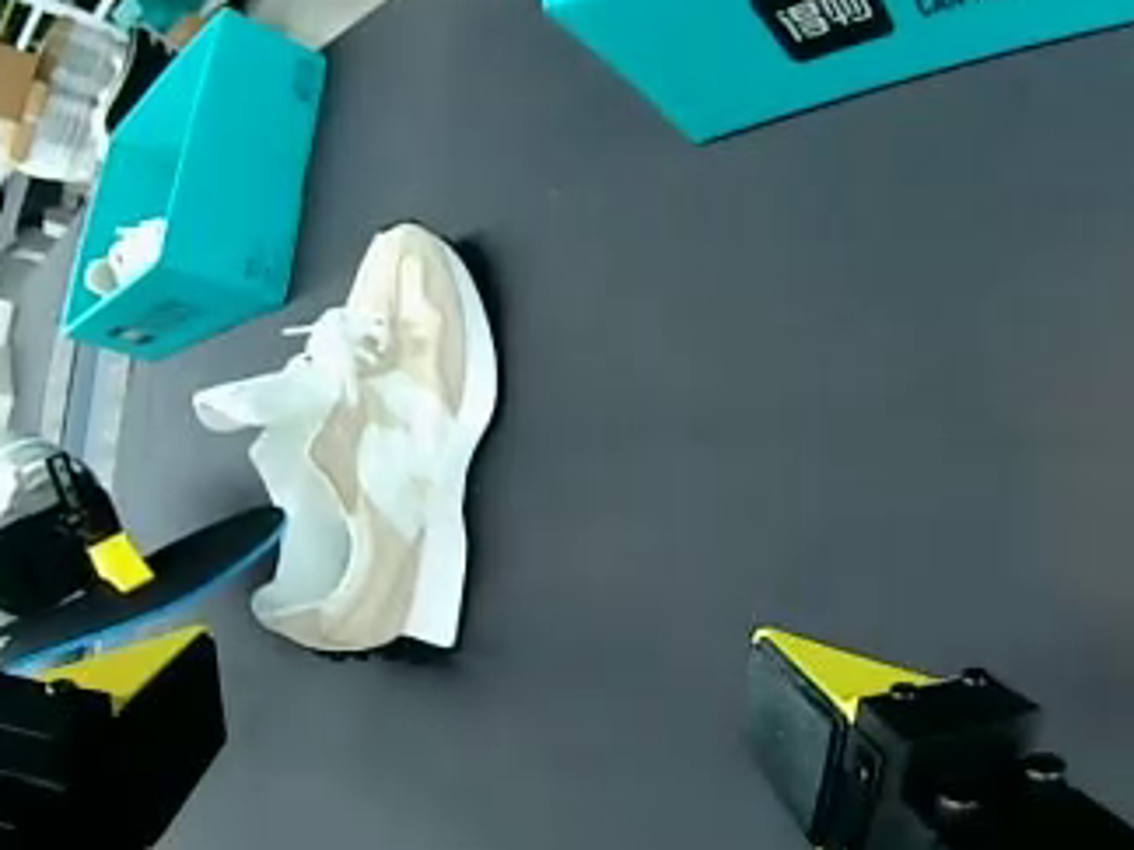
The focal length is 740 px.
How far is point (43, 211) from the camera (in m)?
3.01
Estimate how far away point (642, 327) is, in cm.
40.3
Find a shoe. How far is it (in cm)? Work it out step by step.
Position in the image: (372, 421)
Endpoints: (325, 313), (422, 642)
Size in the image = √((422 − 325)² + (642 − 313)²) = 343 px
True size ≈ 21.3 cm
Distance from the camera = focal length × true size / size in the image = 740 × 21.3 / 343 = 46.0 cm
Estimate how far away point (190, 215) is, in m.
0.62
